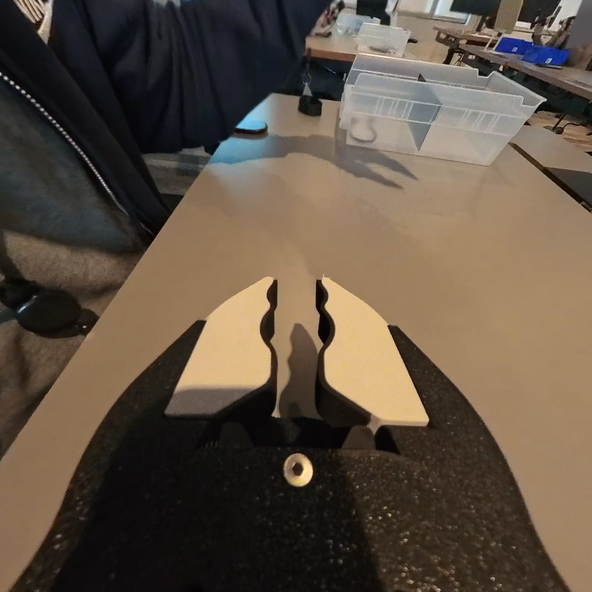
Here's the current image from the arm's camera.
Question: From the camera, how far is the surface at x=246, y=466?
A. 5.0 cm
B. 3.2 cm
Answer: A.

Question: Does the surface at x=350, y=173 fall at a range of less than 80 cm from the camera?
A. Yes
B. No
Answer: A.

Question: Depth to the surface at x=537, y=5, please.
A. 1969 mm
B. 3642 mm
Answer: B.

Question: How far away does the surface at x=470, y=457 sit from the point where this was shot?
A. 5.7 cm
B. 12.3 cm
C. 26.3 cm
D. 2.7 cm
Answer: A.

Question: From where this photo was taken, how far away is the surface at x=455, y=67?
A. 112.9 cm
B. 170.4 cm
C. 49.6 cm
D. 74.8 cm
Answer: C.

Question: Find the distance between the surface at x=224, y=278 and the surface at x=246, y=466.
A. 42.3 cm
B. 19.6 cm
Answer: B.

